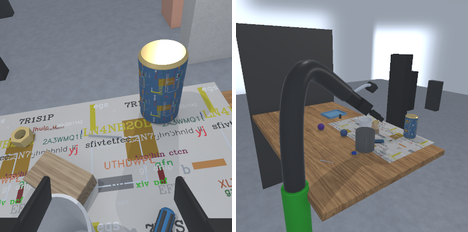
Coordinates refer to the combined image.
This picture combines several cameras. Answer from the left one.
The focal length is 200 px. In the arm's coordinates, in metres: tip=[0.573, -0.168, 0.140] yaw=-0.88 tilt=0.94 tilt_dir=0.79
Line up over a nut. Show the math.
Nut: pixel (20, 134)
Going straight down, the gripper lands at: (126, 223)
Gap right in the image: about -0.186 m
Gap up in the image: about 0.149 m
Image right, in the arm's axes = (cos(yaw), sin(yaw)) = (cos(-0.88), sin(-0.88)) = (0.637, -0.771)
Image up, in the arm's axes = (-sin(yaw), cos(yaw)) = (0.771, 0.637)
Move = gap right * image right + gap up * image up = -0.186 * (0.637, -0.771) + 0.149 * (0.771, 0.637) = (-0.004, 0.238) m
Goal = tip + move = (0.573, -0.168) + (-0.004, 0.238) = (0.569, 0.070) m
Distance to move = sqrt((-0.004)^2 + 0.238^2) = 0.238 m
Lined up before the move (within 0.02 m)? 0.238 >= 0.02, so no
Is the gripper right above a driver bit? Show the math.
Driver bit: pixel (104, 136)
Going straight down, the gripper lands at: (126, 223)
Gap right in the image: about -0.031 m
Gap up in the image: about 0.133 m
Image right, in the arm's axes = (cos(yaw), sin(yaw)) = (cos(-0.88), sin(-0.88)) = (0.637, -0.771)
Image up, in the arm's axes = (-sin(yaw), cos(yaw)) = (0.771, 0.637)
Move = gap right * image right + gap up * image up = -0.031 * (0.637, -0.771) + 0.133 * (0.771, 0.637) = (0.083, 0.109) m
Goal = tip + move = (0.573, -0.168) + (0.083, 0.109) = (0.656, -0.059) m
Distance to move = sqrt(0.083^2 + 0.109^2) = 0.137 m
Lined up (within 0.02 m)? 0.137 >= 0.02, so no
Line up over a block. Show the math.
Block: pixel (62, 177)
Going straight down, the gripper lands at: (126, 223)
Gap right in the image: about -0.082 m
Gap up in the image: about 0.053 m
Image right, in the arm's axes = (cos(yaw), sin(yaw)) = (cos(-0.88), sin(-0.88)) = (0.637, -0.771)
Image up, in the arm's axes = (-sin(yaw), cos(yaw)) = (0.771, 0.637)
Move = gap right * image right + gap up * image up = -0.082 * (0.637, -0.771) + 0.053 * (0.771, 0.637) = (-0.011, 0.097) m
Goal = tip + move = (0.573, -0.168) + (-0.011, 0.097) = (0.562, -0.071) m
Distance to move = sqrt((-0.011)^2 + 0.097^2) = 0.098 m
Lined up before the move (within 0.02 m)? 0.098 >= 0.02, so no
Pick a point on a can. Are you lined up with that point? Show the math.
Can: pixel (161, 79)
Going straight down, the gripper lands at: (126, 223)
Gap right in the image: about 0.061 m
Gap up in the image: about 0.147 m
Image right, in the arm's axes = (cos(yaw), sin(yaw)) = (cos(-0.88), sin(-0.88)) = (0.637, -0.771)
Image up, in the arm's axes = (-sin(yaw), cos(yaw)) = (0.771, 0.637)
Move = gap right * image right + gap up * image up = 0.061 * (0.637, -0.771) + 0.147 * (0.771, 0.637) = (0.152, 0.047) m
Goal = tip + move = (0.573, -0.168) + (0.152, 0.047) = (0.725, -0.121) m
Distance to move = sqrt(0.152^2 + 0.047^2) = 0.159 m
Lined up (within 0.02 m)? 0.159 >= 0.02, so no
